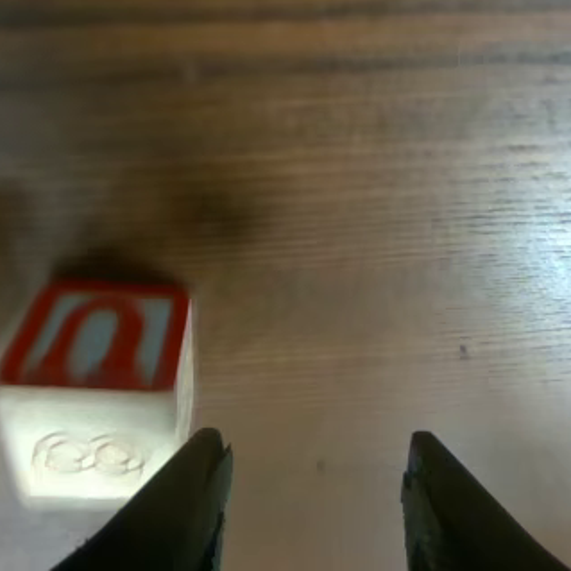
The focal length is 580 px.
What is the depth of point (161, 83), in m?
0.102
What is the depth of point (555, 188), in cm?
11.6
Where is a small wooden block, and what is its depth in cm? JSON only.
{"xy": [92, 392], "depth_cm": 9.6}
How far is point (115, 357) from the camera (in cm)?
10.3
